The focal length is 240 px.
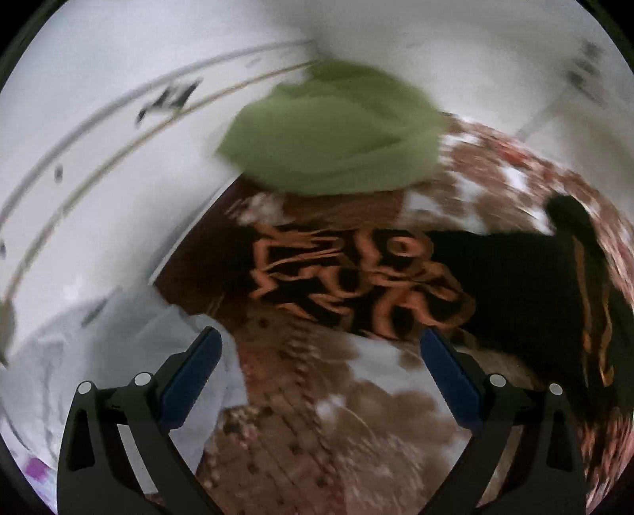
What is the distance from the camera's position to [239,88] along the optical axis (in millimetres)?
427

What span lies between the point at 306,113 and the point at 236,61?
0.934ft

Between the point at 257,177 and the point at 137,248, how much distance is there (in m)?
0.234

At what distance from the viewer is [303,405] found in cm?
23.4

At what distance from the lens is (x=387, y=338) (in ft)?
0.920

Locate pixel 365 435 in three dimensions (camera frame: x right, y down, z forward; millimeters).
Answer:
(49, 192, 216)

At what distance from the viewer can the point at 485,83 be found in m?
0.486

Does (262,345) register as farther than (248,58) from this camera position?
No

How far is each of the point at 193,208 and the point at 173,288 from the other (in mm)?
170

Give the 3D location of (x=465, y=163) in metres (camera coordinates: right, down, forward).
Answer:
(0.379, -0.257, 0.518)

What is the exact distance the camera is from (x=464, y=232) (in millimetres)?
360

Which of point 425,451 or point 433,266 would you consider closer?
point 425,451

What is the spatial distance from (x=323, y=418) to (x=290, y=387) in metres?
0.052

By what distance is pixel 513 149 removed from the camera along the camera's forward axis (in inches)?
21.19

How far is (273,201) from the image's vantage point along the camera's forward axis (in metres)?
0.402

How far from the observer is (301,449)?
0.201 metres

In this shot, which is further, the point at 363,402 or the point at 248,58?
the point at 248,58
